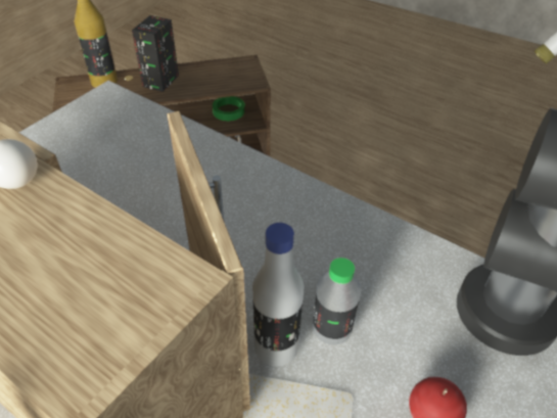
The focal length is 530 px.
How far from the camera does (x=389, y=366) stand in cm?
69.8

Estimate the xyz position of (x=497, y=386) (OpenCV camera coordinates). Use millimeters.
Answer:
(279, 228, 681)

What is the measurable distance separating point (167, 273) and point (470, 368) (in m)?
0.459

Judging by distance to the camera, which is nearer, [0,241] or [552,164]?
[0,241]

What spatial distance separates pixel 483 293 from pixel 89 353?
0.549 meters

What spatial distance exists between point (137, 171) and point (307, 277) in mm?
383

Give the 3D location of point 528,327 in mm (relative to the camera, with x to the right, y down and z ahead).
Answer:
(329, 156, 703)

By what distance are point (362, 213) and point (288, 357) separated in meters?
0.307

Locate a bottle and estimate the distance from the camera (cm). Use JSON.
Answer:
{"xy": [277, 299], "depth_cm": 59.0}

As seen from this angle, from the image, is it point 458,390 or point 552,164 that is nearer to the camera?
point 552,164

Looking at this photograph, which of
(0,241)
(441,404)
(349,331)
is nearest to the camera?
(0,241)

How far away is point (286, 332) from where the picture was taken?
63.7cm

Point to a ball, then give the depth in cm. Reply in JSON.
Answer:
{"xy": [9, 164], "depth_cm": 47.6}

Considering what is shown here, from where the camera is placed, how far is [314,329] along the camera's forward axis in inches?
28.53

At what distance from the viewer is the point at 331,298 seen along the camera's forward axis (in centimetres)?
65.1

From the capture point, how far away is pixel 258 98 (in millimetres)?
1679

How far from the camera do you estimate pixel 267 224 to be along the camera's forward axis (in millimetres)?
871

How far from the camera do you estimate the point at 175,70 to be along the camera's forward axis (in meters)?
1.510

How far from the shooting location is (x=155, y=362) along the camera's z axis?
38.9 centimetres
